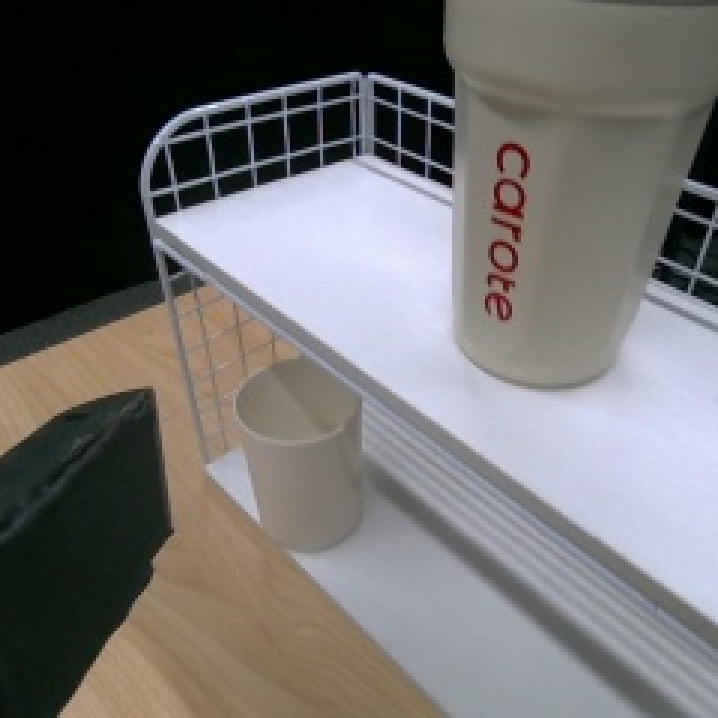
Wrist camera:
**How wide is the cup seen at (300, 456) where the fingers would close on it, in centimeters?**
Looks like 6.2 centimeters.

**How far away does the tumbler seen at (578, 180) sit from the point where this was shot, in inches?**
It's 7.5 inches away.

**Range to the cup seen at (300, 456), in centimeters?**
Looks like 34.2 centimeters.

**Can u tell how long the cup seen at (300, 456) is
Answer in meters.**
It's 0.115 meters long.

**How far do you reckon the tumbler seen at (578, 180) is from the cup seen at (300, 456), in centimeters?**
Roughly 21.3 centimeters.

